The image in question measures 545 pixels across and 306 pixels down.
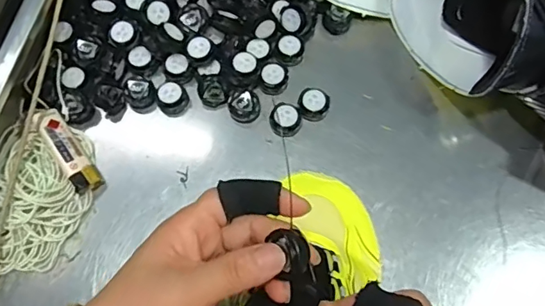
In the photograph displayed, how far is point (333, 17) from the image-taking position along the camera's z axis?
46.0cm

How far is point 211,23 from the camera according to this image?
1.441 feet

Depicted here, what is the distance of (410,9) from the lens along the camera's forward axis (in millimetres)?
462

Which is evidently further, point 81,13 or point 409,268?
point 81,13

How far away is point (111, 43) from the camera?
44.6 cm

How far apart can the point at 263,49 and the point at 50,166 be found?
0.677 ft

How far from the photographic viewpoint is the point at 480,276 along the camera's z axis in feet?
1.331

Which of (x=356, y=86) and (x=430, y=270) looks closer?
(x=430, y=270)

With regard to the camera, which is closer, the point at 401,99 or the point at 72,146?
the point at 72,146

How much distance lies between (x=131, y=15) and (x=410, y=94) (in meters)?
0.266

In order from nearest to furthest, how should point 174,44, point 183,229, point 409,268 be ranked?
point 183,229
point 409,268
point 174,44

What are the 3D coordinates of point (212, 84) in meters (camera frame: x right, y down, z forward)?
(-0.052, -0.059, 0.429)

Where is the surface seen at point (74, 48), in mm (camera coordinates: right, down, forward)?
(-171, -90, 432)

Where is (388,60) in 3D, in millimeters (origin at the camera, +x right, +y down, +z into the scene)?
(110, -88, 474)

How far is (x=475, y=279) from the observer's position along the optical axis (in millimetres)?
405

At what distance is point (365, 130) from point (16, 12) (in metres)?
0.302

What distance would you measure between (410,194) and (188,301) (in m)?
0.235

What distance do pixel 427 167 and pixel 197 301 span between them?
0.255 m

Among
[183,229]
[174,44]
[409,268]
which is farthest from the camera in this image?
[174,44]

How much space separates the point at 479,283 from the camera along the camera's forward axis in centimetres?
40.4

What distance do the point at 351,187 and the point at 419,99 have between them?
0.368ft

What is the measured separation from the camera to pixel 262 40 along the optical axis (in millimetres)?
453

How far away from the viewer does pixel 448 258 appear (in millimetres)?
409
